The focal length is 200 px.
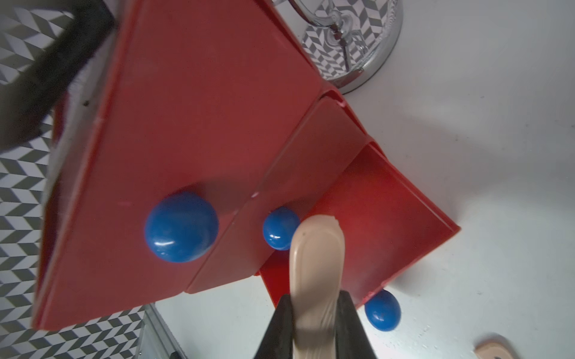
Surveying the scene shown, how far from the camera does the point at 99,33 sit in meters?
0.062

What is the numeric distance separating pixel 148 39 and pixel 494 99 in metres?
0.259

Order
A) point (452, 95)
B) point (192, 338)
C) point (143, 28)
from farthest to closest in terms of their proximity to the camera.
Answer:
point (192, 338) > point (452, 95) > point (143, 28)

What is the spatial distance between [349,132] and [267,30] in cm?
8.9

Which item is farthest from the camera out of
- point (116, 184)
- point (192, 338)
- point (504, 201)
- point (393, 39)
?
point (192, 338)

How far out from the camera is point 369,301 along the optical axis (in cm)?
17.8

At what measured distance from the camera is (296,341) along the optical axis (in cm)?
7.5

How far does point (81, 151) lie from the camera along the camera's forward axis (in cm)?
7.3

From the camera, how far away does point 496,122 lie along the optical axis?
0.179 m

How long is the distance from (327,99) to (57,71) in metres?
0.104

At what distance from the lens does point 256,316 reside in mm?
306

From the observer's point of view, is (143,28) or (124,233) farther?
(124,233)

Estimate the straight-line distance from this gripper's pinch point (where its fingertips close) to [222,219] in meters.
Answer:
0.072

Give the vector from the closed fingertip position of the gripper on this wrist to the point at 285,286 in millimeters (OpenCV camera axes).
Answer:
(-14, 47, 113)

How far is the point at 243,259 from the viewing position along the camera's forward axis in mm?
186

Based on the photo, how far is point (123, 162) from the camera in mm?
79

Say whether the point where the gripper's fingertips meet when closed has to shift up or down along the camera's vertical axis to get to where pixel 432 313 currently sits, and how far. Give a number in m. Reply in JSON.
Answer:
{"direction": "down", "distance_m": 0.060}

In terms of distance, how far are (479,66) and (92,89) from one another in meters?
0.287

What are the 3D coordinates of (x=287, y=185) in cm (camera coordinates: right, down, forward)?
(-0.5, 0.1, 14.7)

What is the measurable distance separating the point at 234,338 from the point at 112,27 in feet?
1.270

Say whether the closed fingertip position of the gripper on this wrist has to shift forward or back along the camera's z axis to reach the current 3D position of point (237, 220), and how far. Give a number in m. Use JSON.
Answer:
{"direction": "forward", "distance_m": 0.048}

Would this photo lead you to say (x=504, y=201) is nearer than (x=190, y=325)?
Yes

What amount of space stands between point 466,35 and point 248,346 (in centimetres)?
45.8

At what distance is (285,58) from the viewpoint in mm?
86

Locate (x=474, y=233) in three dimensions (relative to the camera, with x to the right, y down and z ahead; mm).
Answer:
(157, 40, 176)

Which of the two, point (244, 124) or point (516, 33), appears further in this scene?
point (516, 33)

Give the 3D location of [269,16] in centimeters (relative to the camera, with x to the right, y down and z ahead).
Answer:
(-0.9, -5.7, 7.3)
